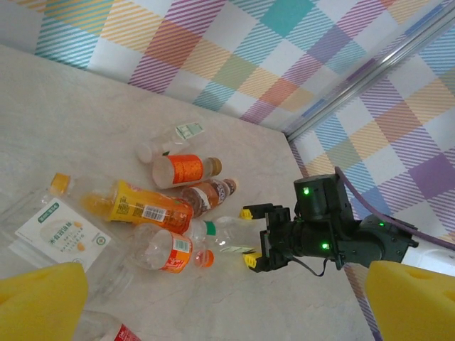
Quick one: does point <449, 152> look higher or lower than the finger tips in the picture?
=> Higher
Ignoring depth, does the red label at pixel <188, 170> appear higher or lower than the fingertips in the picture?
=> Higher
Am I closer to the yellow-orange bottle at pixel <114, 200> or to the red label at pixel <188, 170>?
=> The yellow-orange bottle
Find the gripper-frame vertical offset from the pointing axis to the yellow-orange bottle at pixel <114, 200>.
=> Down: 132 mm
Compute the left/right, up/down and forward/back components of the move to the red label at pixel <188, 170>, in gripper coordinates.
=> Left: 62 mm; down: 146 mm; forward: 385 mm
